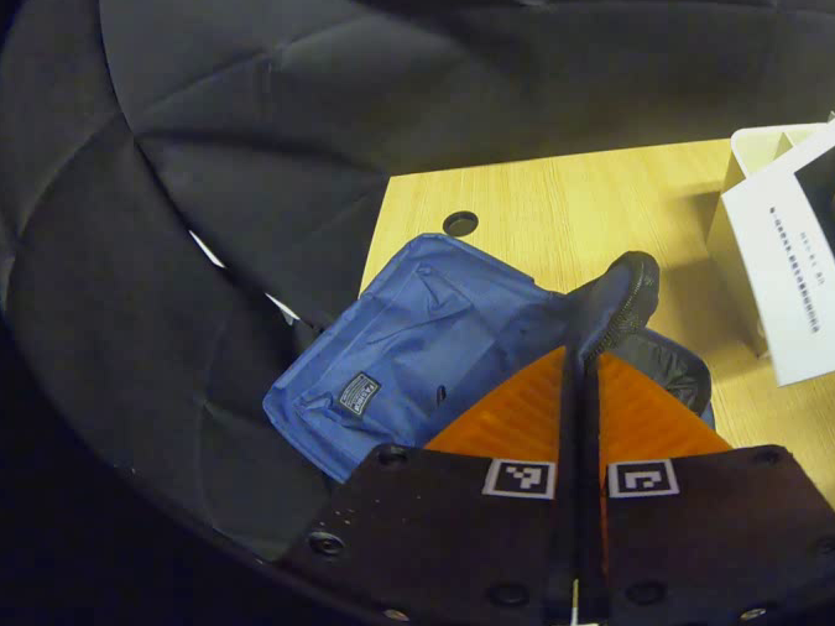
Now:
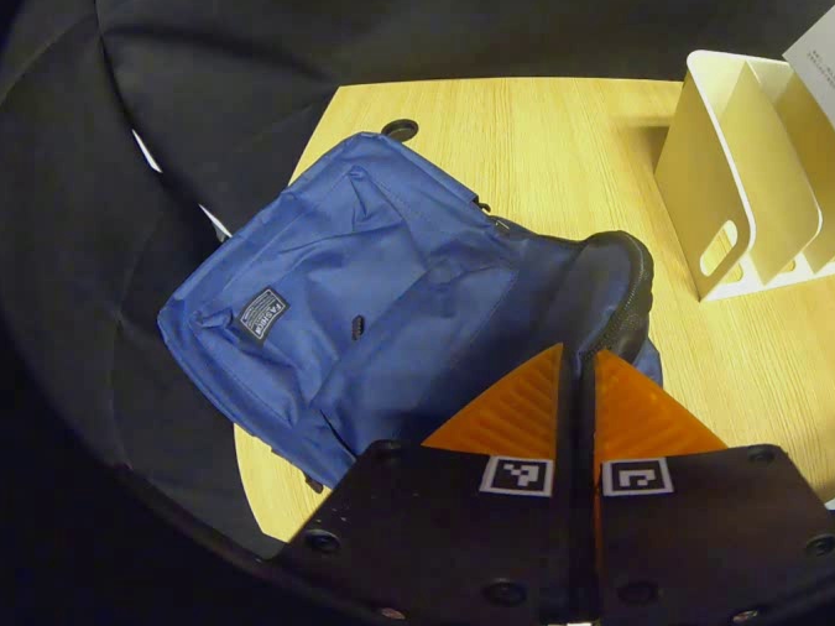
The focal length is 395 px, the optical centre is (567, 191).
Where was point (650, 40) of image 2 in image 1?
[688, 108]
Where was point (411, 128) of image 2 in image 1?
[470, 219]
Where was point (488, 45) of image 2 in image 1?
[533, 129]
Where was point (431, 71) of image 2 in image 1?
[480, 156]
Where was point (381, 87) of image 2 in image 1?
[433, 175]
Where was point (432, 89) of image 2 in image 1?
[483, 175]
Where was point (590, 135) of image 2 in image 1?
[641, 211]
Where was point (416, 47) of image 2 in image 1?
[463, 137]
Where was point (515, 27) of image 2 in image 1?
[557, 111]
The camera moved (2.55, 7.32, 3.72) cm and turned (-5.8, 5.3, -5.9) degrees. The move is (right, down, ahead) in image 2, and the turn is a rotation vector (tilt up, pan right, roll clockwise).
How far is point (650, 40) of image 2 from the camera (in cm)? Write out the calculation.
Match in image 1: (688, 108)
Lens distortion: too large to triangulate
Estimated depth ≈ 57.9 cm
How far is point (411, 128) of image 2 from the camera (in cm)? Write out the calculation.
Match in image 1: (470, 219)
Lens distortion: too large to triangulate
Estimated depth ≈ 54.7 cm
